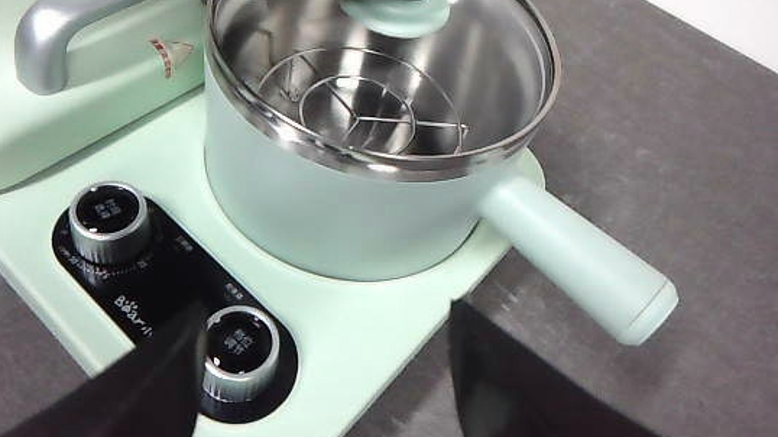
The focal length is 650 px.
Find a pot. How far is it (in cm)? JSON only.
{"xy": [370, 125], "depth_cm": 34.7}
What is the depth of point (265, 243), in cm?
30.9
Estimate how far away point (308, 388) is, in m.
0.275
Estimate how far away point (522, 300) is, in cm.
38.6
